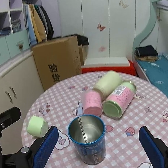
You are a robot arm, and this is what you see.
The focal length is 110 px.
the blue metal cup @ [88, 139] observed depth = 19 cm
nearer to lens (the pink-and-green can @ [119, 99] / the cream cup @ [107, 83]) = the pink-and-green can
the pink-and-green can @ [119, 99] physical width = 6 cm
